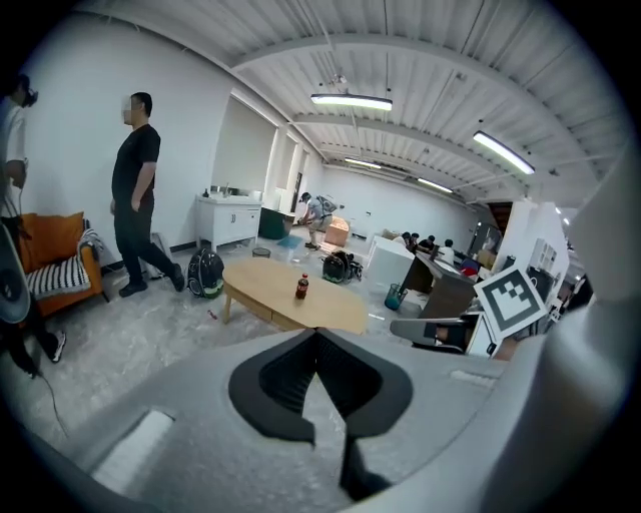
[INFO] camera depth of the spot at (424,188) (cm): 446
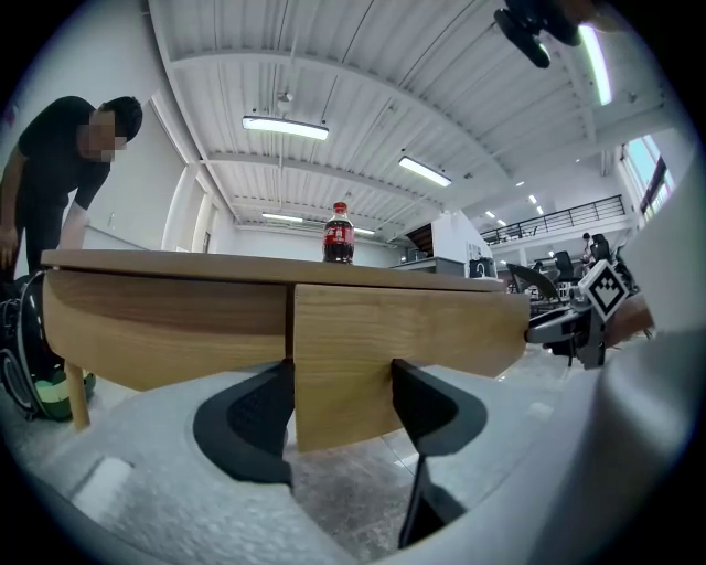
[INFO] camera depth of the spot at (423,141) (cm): 219
